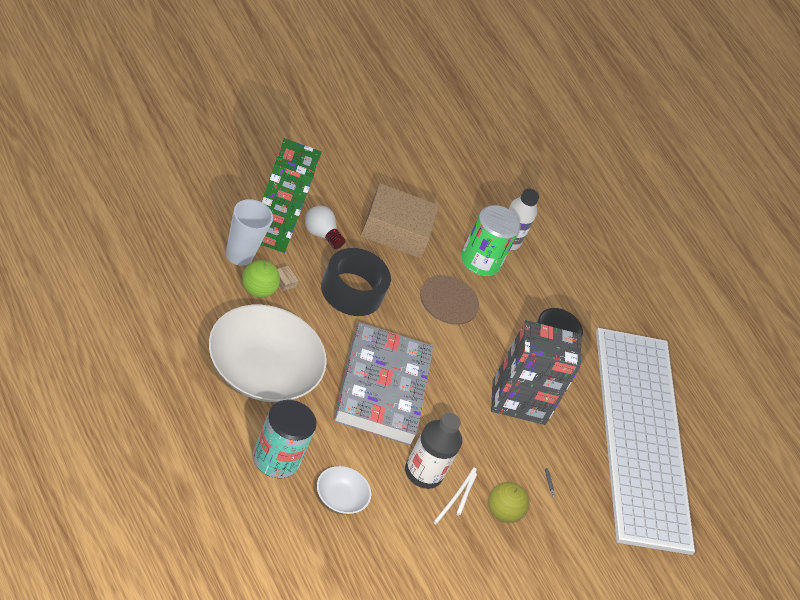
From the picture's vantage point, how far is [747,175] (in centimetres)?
358.9

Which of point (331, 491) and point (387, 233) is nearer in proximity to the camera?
point (331, 491)

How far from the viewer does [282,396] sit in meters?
2.892

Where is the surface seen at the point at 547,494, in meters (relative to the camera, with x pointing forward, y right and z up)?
(2.940, 0.235, -0.310)

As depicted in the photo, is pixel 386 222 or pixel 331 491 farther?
pixel 386 222

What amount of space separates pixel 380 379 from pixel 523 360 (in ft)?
0.760

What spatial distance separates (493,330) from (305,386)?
390 millimetres

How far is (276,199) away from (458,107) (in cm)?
58.3

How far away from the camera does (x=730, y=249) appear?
3.438 meters

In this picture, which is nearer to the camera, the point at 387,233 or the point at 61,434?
the point at 61,434

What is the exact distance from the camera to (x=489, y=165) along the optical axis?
3392 millimetres

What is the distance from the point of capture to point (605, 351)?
10.360ft

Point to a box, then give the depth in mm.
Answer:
(288,191), 2999 mm

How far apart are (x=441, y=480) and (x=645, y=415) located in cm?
41.5

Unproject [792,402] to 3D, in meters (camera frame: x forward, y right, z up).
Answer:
(3.231, 0.688, -0.180)

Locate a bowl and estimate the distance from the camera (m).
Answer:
(343, 490), 2.824 m

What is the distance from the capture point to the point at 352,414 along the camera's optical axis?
288.9cm

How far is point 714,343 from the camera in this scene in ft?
10.720

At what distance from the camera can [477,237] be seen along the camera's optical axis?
10.344 feet
